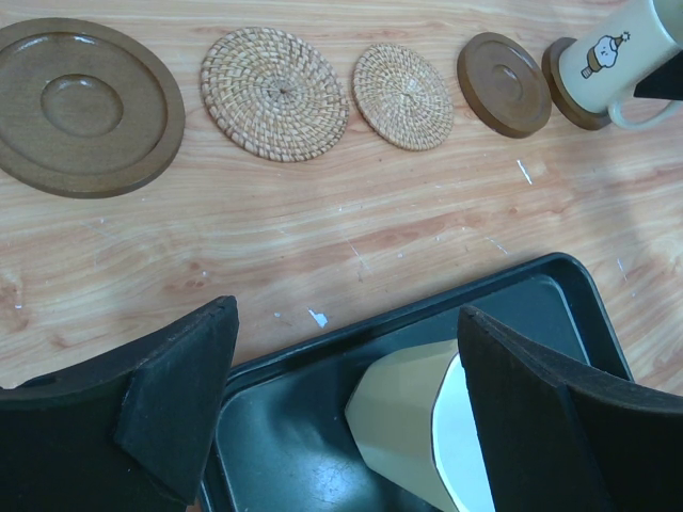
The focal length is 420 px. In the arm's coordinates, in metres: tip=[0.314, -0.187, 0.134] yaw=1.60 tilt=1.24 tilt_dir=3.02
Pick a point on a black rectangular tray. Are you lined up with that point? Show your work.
Black rectangular tray: pixel (285, 456)
Going straight down, the gripper lands at: (268, 347)
Offset right in the picture ≈ 0.015 m
Offset up in the picture ≈ -0.061 m
Picture right, in the arm's axes = (cos(yaw), sin(yaw)) = (cos(1.60), sin(1.60)) = (-0.029, 1.000)
Picture up, in the arm's axes = (-sin(yaw), cos(yaw)) = (-1.000, -0.029)
Move = offset right · picture right + offset up · picture up = 0.015 · (-0.029, 1.000) + (-0.061) · (-1.000, -0.029) = (0.061, 0.017) m
Target = tip + move = (0.314, -0.187) + (0.061, 0.017) = (0.375, -0.170) m
Distance to move = √(0.061² + 0.017²) = 0.063 m
Lined up (within 0.02 m)? 0.063 ≥ 0.02, so no
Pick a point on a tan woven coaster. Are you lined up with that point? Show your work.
Tan woven coaster: pixel (271, 91)
Going straight down, the gripper lands at: (268, 347)
Offset right in the picture ≈ -0.017 m
Offset up in the picture ≈ 0.177 m
Picture right, in the arm's axes = (cos(yaw), sin(yaw)) = (cos(1.60), sin(1.60)) = (-0.029, 1.000)
Picture up, in the arm's axes = (-sin(yaw), cos(yaw)) = (-1.000, -0.029)
Move = offset right · picture right + offset up · picture up = -0.017 · (-0.029, 1.000) + 0.177 · (-1.000, -0.029) = (-0.177, -0.022) m
Target = tip + move = (0.314, -0.187) + (-0.177, -0.022) = (0.137, -0.209) m
Distance to move = √((-0.177)² + (-0.022)²) = 0.178 m
Lined up (within 0.02 m)? 0.178 ≥ 0.02, so no
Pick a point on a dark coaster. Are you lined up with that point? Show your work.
Dark coaster: pixel (93, 111)
Going straight down, the gripper lands at: (268, 347)
Offset right in the picture ≈ -0.118 m
Offset up in the picture ≈ 0.126 m
Picture right, in the arm's axes = (cos(yaw), sin(yaw)) = (cos(1.60), sin(1.60)) = (-0.029, 1.000)
Picture up, in the arm's axes = (-sin(yaw), cos(yaw)) = (-1.000, -0.029)
Move = offset right · picture right + offset up · picture up = -0.118 · (-0.029, 1.000) + 0.126 · (-1.000, -0.029) = (-0.123, -0.122) m
Target = tip + move = (0.314, -0.187) + (-0.123, -0.122) = (0.191, -0.309) m
Distance to move = √((-0.123)² + (-0.122)²) = 0.173 m
Lined up (within 0.02 m)? 0.173 ≥ 0.02, so no
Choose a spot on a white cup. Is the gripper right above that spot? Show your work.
White cup: pixel (603, 66)
Going straight down, the gripper lands at: (268, 347)
Offset right in the picture ≈ 0.293 m
Offset up in the picture ≈ 0.287 m
Picture right, in the arm's axes = (cos(yaw), sin(yaw)) = (cos(1.60), sin(1.60)) = (-0.029, 1.000)
Picture up, in the arm's axes = (-sin(yaw), cos(yaw)) = (-1.000, -0.029)
Move = offset right · picture right + offset up · picture up = 0.293 · (-0.029, 1.000) + 0.287 · (-1.000, -0.029) = (-0.295, 0.285) m
Target = tip + move = (0.314, -0.187) + (-0.295, 0.285) = (0.019, 0.098) m
Distance to move = √((-0.295)² + 0.285²) = 0.410 m
Lined up (within 0.02 m)? 0.410 ≥ 0.02, so no
